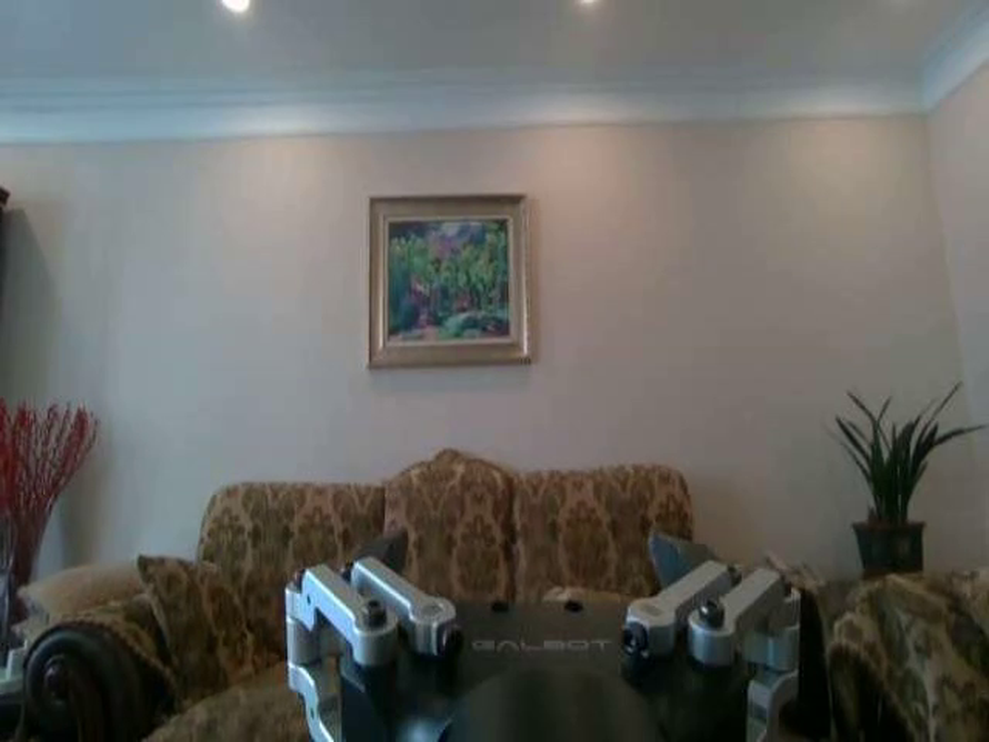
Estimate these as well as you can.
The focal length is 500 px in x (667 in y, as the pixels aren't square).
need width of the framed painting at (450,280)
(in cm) 78.3
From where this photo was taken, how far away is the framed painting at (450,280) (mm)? 2470
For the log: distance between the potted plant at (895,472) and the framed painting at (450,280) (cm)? 208.1
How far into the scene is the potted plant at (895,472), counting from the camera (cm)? 214.7
